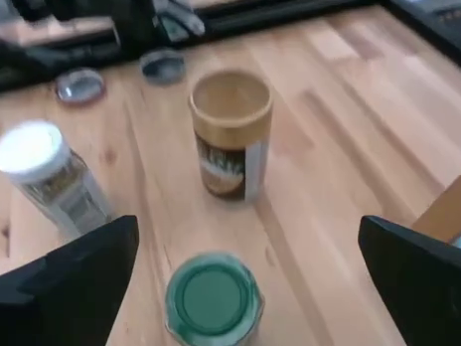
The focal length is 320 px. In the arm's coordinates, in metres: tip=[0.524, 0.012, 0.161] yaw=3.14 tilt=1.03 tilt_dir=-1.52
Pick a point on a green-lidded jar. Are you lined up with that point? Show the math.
Green-lidded jar: at (215, 302)
Spot straight below the gripper: (253, 288)
Error right in the picture ~ -0.018 m
Error up in the picture ~ -0.006 m
Picture right, in the arm's axes = (cos(yaw), sin(yaw)) = (cos(3.14), sin(3.14)) = (-1.000, 0.002)
Picture up, in the arm's axes = (-sin(yaw), cos(yaw)) = (-0.002, -1.000)
Move = error right * picture right + error up * picture up = -0.018 * (-1.000, 0.002) + (-0.006) * (-0.002, -1.000) = (0.018, 0.006) m
Goal = tip + move = (0.524, 0.012) + (0.018, 0.006) = (0.542, 0.018) m
Length of the move = sqrt(0.018**2 + 0.006**2) = 0.019 m
Lined up (within 0.02 m)? 0.019 < 0.02, so yes
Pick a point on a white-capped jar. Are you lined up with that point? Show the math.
White-capped jar: at (42, 165)
Spot straight below the gripper: (253, 288)
Error right in the picture ~ -0.128 m
Error up in the picture ~ 0.080 m
Picture right, in the arm's axes = (cos(yaw), sin(yaw)) = (cos(3.14), sin(3.14)) = (-1.000, 0.002)
Picture up, in the arm's axes = (-sin(yaw), cos(yaw)) = (-0.002, -1.000)
Move = error right * picture right + error up * picture up = -0.128 * (-1.000, 0.002) + 0.080 * (-0.002, -1.000) = (0.128, -0.080) m
Goal = tip + move = (0.524, 0.012) + (0.128, -0.080) = (0.652, -0.068) m
Length of the move = sqrt(0.128**2 + (-0.080)**2) = 0.151 m
Lined up (within 0.02 m)? 0.151 >= 0.02, so no
